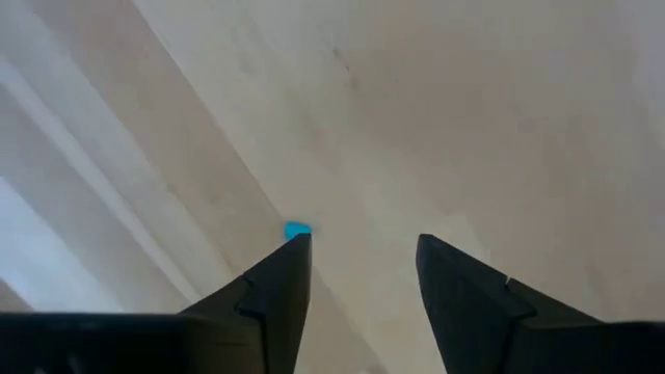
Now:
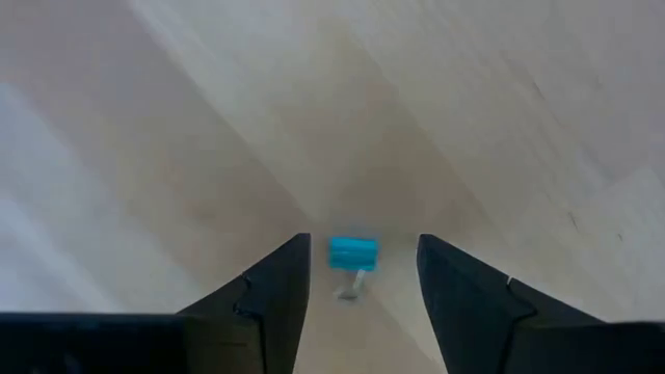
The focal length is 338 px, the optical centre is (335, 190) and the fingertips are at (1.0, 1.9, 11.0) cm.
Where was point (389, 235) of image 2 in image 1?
[323, 225]
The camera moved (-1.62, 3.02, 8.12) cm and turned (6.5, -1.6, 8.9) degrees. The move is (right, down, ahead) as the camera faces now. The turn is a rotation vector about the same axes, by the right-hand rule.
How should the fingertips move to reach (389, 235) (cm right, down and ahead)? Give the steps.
Match in image 1: (323, 225)
Lens distortion: small
Corrected for the turn = (323, 225) rotated by (-6.5, 1.6, -8.9) degrees = (341, 265)
Shift in x = 341 - 389 = -48 px
Pixels from centre = 341 - 335 = 6 px
Depth = (focal length * move right - pixels from centre * move ahead) / shift = (338 * (-1.62) - 6 * 8.12) / (-48) = (-547.56 - 48.72) / (-48) = -596.28 / (-48) = 12.4 cm
Right of the camera = (x - centre x) * depth / focal length = (389 - 335) * 12.4 / 338 = 2.0 cm
Down from the camera = (y - centre y) * depth / focal length = (235 - 190) * 12.4 / 338 = 1.7 cm
Offset = (right, down, depth) - fingertips = (2.0, 1.7, 12.4) - (1.0, 1.9, 11.0) = (1.0, -0.2, 1.4) cm
Would the fingertips close on that exact spot? maybe
